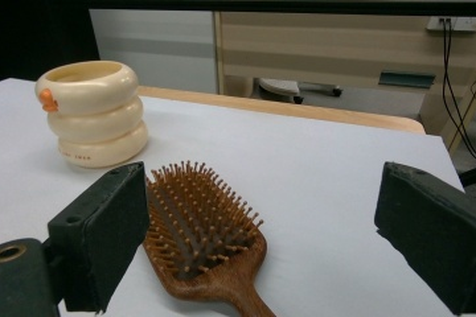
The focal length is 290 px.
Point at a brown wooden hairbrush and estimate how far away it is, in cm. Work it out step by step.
Location: (204, 243)
Edges: (146, 248), (263, 235)
Span in the image = √((263 - 146)² + (248 - 235)²) = 118 px
Actual span ≈ 8.7 cm
Distance from the camera = focal length × actual span / span in the image = 290 × 8.7 / 118 = 21.4 cm
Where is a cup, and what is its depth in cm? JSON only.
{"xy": [87, 95], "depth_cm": 28.0}
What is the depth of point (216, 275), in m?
0.189
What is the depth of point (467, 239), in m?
0.066
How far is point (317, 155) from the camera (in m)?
0.340
